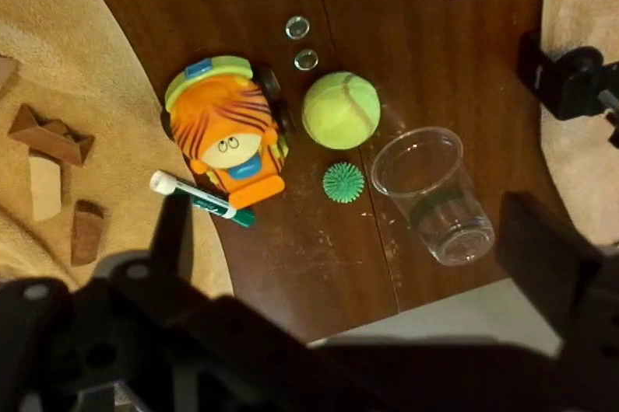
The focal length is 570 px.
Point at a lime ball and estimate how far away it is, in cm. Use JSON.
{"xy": [339, 111], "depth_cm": 43.9}
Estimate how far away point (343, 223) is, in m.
0.61
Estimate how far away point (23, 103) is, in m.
0.44
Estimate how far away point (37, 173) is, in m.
0.46
